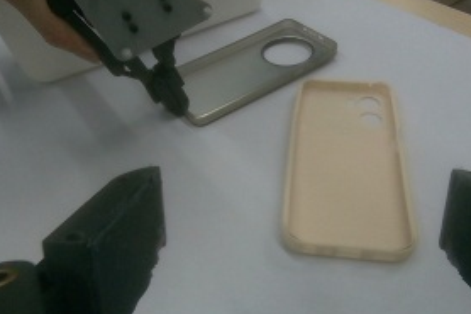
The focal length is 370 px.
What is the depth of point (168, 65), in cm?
28.0
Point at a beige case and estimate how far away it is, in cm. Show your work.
Location: (346, 168)
Edge pixels: (287, 164), (405, 174)
Span in the image = √((405 - 287)² + (174 - 164)²) = 118 px
Real span ≈ 8.3 cm
Distance from the camera = focal length × real span / span in the image = 370 × 8.3 / 118 = 26.0 cm
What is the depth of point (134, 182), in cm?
8.4
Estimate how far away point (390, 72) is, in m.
0.347
